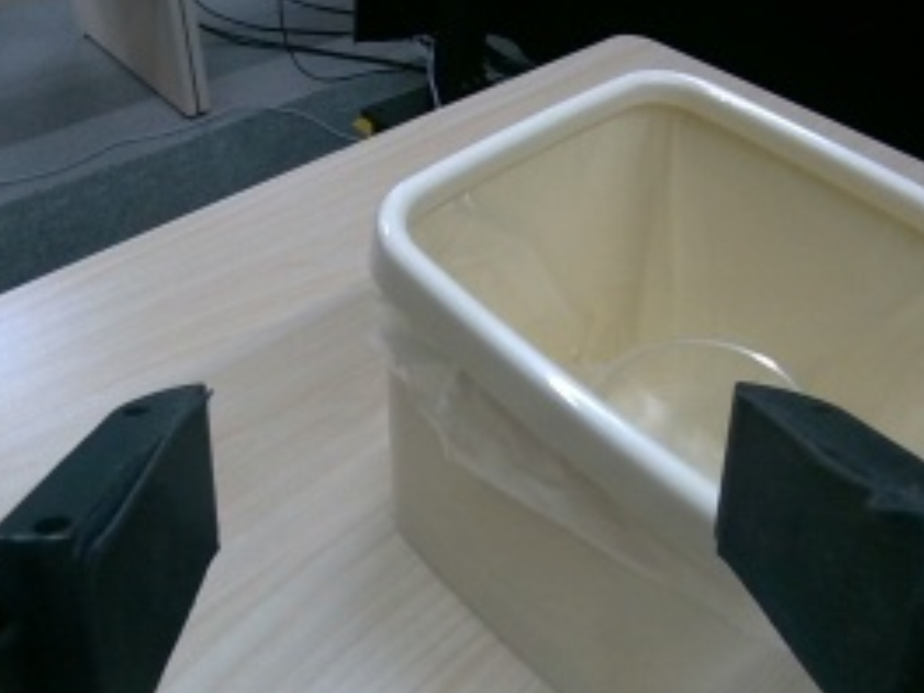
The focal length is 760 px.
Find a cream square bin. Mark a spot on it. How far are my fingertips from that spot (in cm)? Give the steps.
Where the fingertips would meet: pixel (481, 425), depth ≈ 11.2 cm
Cream square bin: pixel (656, 250), depth ≈ 32.3 cm
Ahead = object depth - fingertip depth = 32.3 - 11.2 = 21.1 cm
Right of the fingertips ≈ 9.5 cm
Down from the fingertips ≈ -6.2 cm
Total distance = sqrt(ahead^2 + right^2 + down^2) = sqrt(21.1^2 + 9.5^2 + (-6.2)^2) = 24.0 cm
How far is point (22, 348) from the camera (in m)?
0.378
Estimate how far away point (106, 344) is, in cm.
38.4
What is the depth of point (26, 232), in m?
1.448
